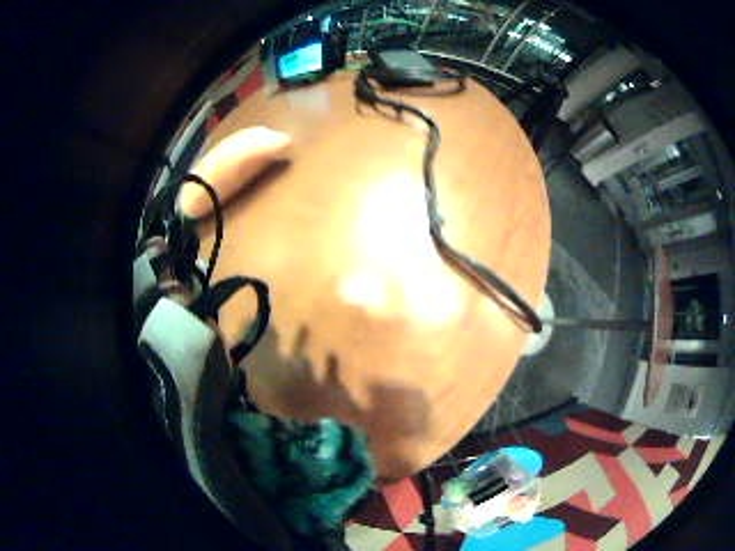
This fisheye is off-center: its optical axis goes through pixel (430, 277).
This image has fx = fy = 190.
[request] Estimate the camera's range to the spot at (x=446, y=285).
[reply] Approx. 14.5 cm.
[request] Check which of the spot at (x=499, y=283) and the spot at (x=579, y=258) is farther from the camera.
[reply] The spot at (x=579, y=258).
[request] Measure the spot at (x=446, y=357) to the spot at (x=522, y=324), straight line.
[reply] Approx. 7.4 cm.
